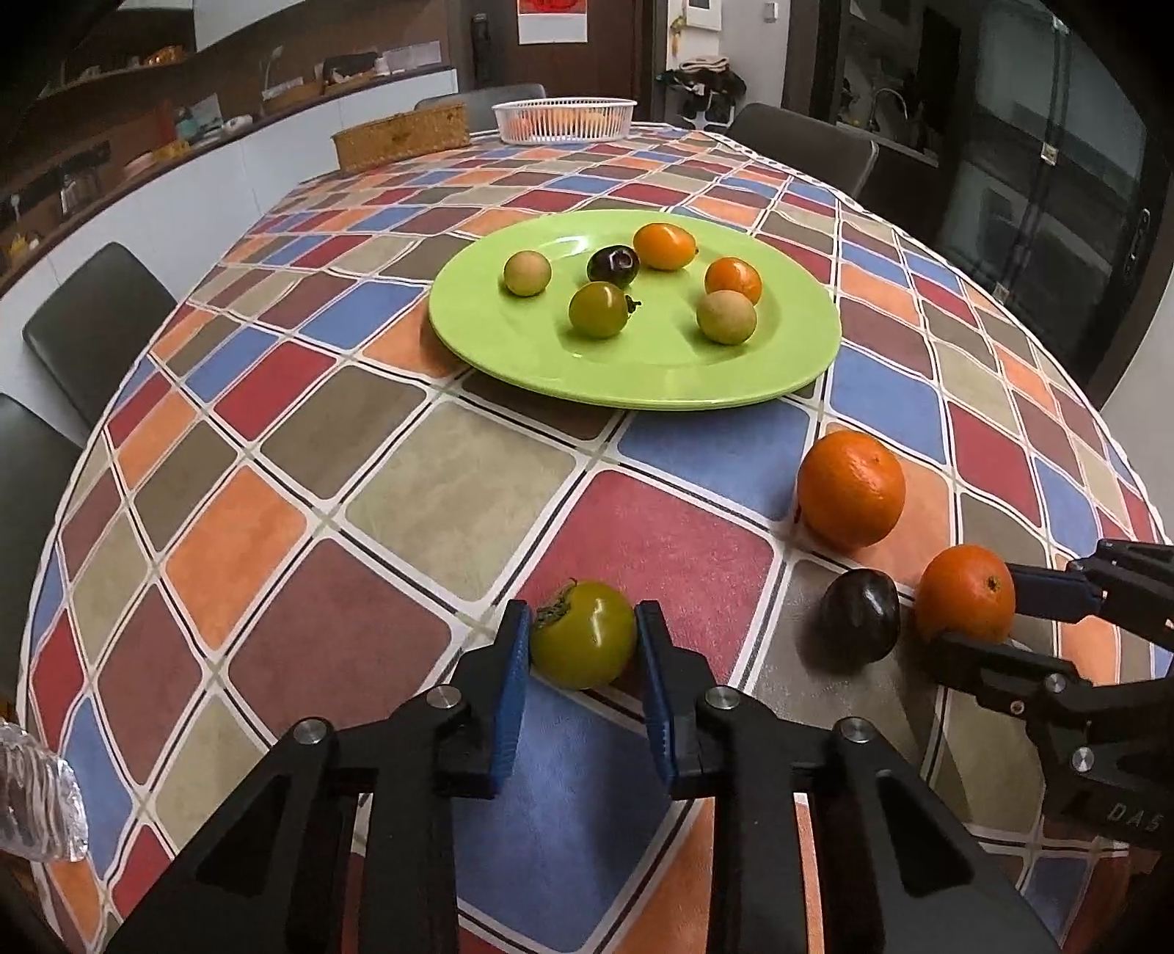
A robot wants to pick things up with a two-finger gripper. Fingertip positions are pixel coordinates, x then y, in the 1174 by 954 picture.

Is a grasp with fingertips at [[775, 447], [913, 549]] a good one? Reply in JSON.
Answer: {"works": true}

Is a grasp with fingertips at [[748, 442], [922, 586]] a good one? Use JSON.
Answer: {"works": false, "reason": "blocked"}

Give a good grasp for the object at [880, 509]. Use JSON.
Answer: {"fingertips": [[773, 459], [901, 564]]}

